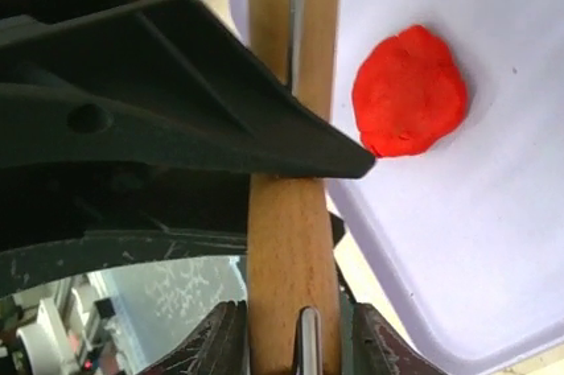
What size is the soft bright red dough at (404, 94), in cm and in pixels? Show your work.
True size ≈ 6.0 cm
Endpoints: (379, 44), (430, 145)
Size in pixels = √((430 - 379)² + (145 - 44)²) = 113 px
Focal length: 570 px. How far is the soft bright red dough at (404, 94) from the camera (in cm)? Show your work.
Distance = focal length · true size / size in pixels = 570 · 6.0 / 113 = 30.3 cm
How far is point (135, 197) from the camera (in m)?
0.176
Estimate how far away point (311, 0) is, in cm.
16.0
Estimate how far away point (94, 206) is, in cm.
16.9
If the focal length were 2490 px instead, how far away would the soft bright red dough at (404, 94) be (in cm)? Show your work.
Distance = focal length · true size / size in pixels = 2490 · 6.0 / 113 = 132.2 cm
